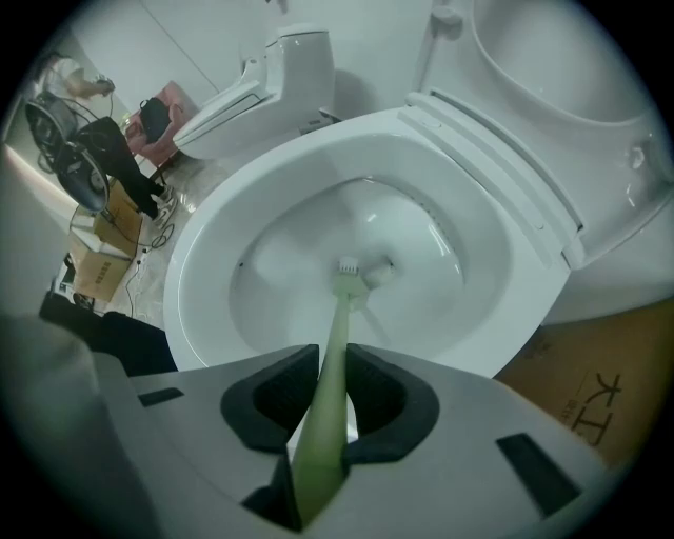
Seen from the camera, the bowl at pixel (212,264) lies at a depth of 6.9 in.
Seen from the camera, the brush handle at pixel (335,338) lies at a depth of 5.0 in.
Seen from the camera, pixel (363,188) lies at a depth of 11.3 in.
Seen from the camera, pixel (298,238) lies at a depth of 11.8 in.
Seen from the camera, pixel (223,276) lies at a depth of 7.7 in.
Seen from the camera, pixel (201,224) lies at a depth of 6.2 in.
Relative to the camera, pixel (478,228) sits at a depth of 6.5 in.
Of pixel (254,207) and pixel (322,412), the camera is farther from pixel (254,207).
